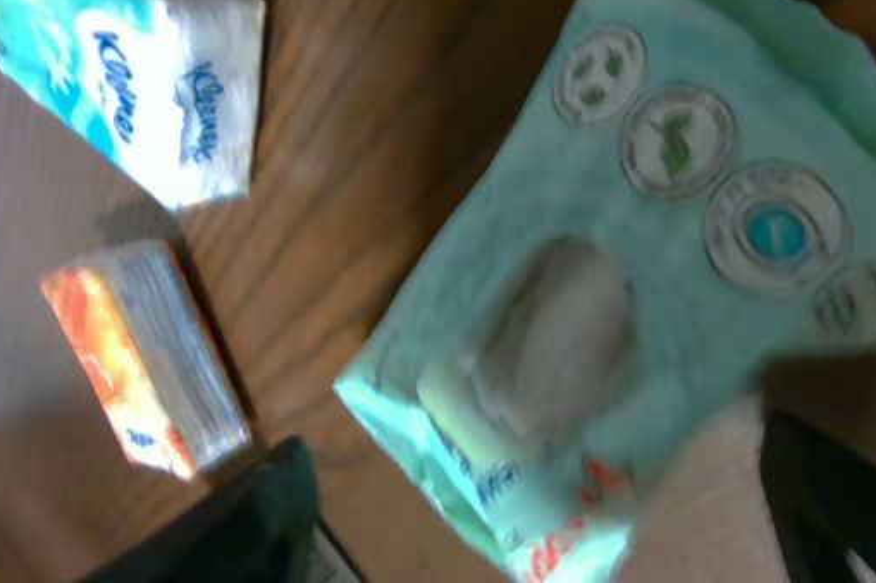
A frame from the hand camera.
For the fingers to point right at the green pouch at x=666, y=308, the wrist-cam view says move up.
To line the gripper up with the green pouch at x=666, y=308, it needs to move 1.8 cm right.
